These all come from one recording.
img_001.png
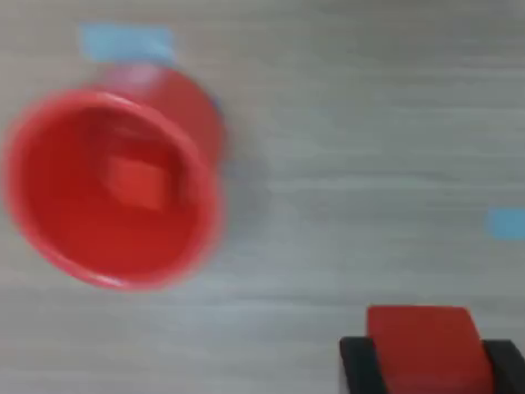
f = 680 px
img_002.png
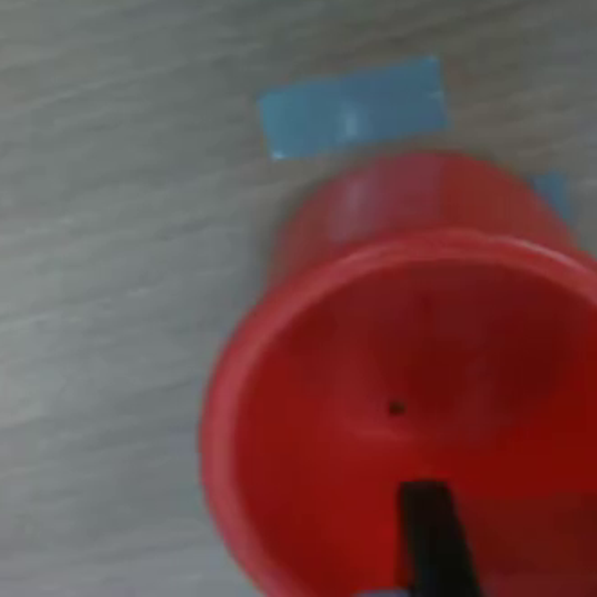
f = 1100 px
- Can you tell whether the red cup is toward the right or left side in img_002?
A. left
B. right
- B. right
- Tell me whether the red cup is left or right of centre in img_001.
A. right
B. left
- B. left
